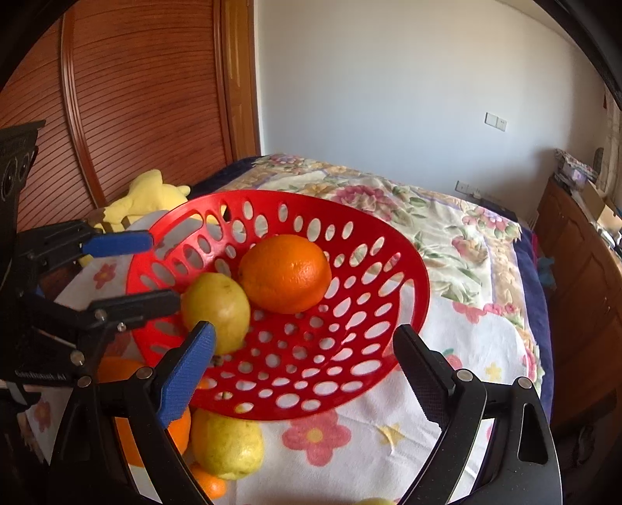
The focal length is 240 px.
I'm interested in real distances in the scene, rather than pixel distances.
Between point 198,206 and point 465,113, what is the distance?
1819mm

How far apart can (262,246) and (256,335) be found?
0.092 metres

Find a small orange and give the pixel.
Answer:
(210, 484)

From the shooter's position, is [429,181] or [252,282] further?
[429,181]

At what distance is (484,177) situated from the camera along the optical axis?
1375 mm

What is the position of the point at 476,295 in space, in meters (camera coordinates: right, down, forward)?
(0.519, 0.115, 0.585)

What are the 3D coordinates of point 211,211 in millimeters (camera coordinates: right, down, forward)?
(-104, -51, 250)

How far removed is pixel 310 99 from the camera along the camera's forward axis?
164.3 cm

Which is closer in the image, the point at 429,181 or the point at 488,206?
the point at 488,206

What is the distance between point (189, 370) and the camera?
0.078 m

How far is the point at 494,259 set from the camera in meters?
0.694

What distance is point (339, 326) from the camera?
236 millimetres

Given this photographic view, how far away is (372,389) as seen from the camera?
0.628ft

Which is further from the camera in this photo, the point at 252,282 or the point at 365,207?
the point at 365,207

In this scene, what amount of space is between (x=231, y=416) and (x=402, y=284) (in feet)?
0.511

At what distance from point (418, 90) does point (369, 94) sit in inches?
14.54

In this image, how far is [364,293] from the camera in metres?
0.223

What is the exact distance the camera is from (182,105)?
746mm
